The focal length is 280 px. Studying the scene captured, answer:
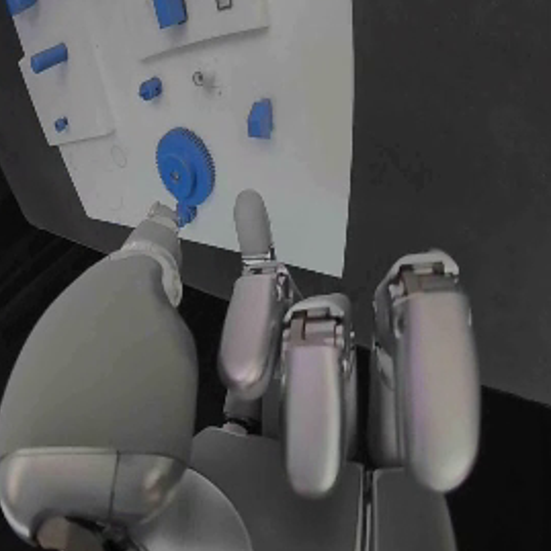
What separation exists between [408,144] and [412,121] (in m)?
0.012

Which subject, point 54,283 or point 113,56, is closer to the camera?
point 113,56

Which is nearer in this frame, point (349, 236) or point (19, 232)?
point (349, 236)

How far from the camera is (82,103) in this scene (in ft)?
0.711

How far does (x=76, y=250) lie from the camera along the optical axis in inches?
31.80

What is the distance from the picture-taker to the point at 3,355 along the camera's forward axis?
1.811ft

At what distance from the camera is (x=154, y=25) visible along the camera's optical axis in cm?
15.9

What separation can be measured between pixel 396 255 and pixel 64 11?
351mm

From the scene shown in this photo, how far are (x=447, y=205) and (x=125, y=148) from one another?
289 millimetres

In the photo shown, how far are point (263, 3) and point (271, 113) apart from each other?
0.195ft

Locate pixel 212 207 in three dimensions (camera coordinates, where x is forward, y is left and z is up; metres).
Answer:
(0.250, 0.058, 0.050)

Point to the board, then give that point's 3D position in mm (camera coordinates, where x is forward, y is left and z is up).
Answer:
(283,48), at (155, -10, 114)

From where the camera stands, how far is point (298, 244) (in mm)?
237

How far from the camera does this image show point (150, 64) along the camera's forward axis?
187 mm

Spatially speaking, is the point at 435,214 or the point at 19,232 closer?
the point at 435,214

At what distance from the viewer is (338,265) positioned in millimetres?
232

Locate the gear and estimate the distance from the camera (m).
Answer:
(185, 166), 0.209 m

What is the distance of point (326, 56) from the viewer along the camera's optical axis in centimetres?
15.0

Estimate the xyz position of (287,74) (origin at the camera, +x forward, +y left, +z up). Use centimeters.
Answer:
(16.4, -1.2, 10.3)
